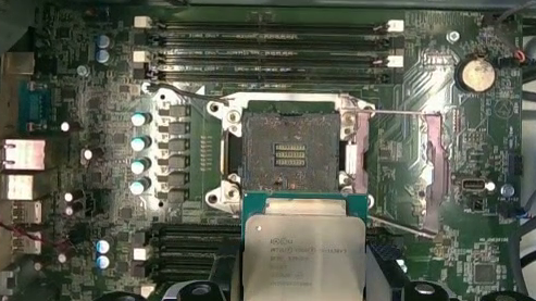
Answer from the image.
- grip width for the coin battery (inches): 1.0
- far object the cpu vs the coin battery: coin battery
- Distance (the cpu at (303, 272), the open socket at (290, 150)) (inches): 4.5
